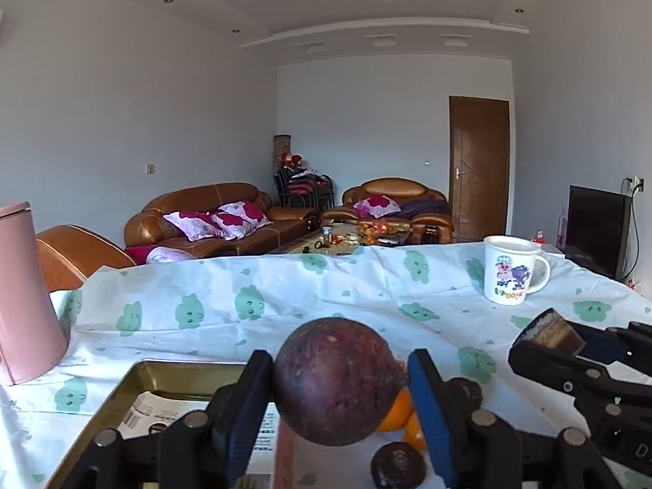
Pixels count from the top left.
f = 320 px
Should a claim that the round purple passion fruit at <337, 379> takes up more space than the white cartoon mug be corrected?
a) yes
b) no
a
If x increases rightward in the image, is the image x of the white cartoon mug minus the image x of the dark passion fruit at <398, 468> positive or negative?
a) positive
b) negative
a
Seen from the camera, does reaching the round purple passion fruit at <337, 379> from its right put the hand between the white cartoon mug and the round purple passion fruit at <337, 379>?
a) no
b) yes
b
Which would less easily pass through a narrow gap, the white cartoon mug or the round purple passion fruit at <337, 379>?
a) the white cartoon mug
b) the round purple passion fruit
a
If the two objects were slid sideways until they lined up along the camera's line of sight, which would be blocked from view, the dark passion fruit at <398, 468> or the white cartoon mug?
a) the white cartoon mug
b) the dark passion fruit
a
